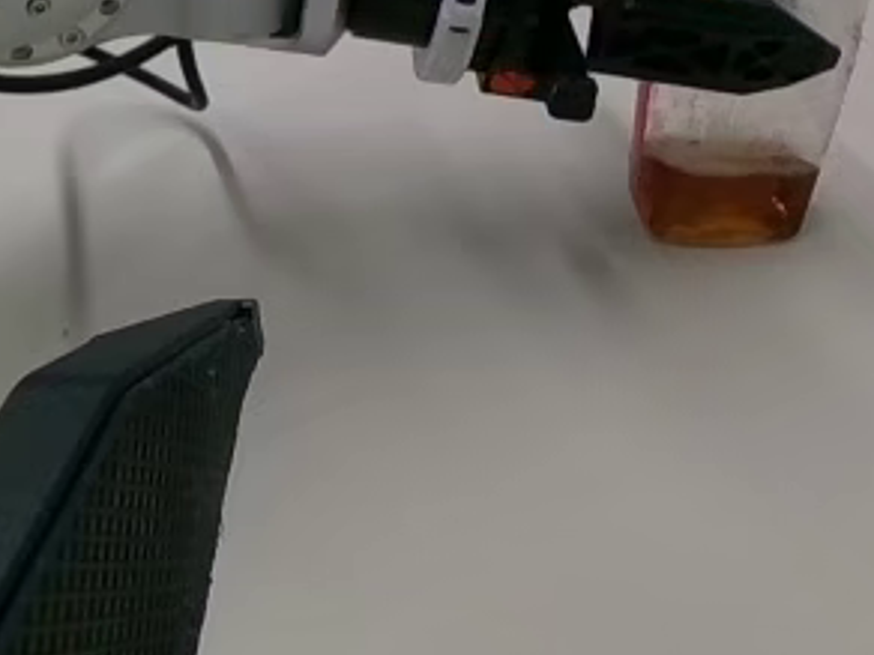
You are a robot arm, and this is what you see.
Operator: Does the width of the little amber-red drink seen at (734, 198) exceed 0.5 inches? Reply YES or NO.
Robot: YES
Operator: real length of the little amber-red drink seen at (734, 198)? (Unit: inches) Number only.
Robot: 2.2
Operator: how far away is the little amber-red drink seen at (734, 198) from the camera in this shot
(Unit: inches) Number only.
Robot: 14.6
